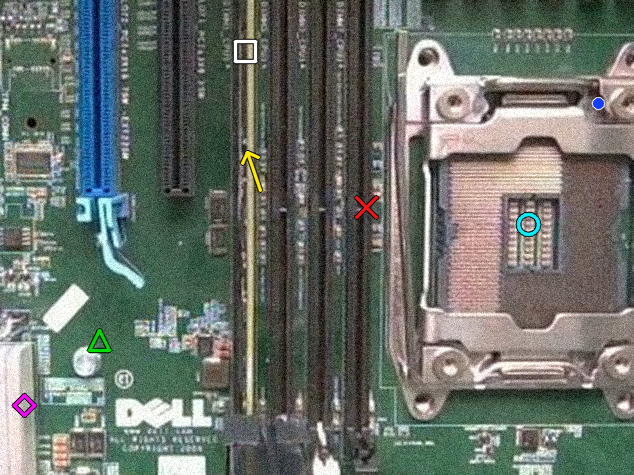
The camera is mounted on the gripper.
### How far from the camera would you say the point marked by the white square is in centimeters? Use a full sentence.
From the viewpoint of this photo, the point marked by the white square is 18.4 centimetres away.

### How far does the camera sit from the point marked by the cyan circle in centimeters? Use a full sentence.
The camera is separated from the point marked by the cyan circle by 20.0 centimetres.

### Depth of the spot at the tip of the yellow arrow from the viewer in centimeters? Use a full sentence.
From the viewpoint of this photo, the spot at the tip of the yellow arrow is 18.7 centimetres away.

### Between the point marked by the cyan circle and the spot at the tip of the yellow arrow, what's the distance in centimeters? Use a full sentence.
The point marked by the cyan circle and the spot at the tip of the yellow arrow sit about 7.8 centimetres from each other.

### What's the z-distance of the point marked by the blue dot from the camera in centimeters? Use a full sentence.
Along the camera's viewing axis, the point marked by the blue dot is 19.8 centimetres out.

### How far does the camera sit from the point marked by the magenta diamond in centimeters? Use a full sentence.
The camera is separated from the point marked by the magenta diamond by 18.2 centimetres.

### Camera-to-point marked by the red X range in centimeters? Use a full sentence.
In camera coordinates, the point marked by the red X has a depth of 19.3 centimetres.

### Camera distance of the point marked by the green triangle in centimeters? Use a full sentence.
Looking through the camera, the point marked by the green triangle is about 19.1 centimetres away.

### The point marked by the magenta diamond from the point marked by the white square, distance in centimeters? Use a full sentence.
Between the point marked by the magenta diamond and the point marked by the white square, the distance is 11.1 centimetres.

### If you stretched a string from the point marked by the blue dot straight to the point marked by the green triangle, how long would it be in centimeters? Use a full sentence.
A string stretched from the point marked by the blue dot to the point marked by the green triangle would measure 14.9 centimetres.

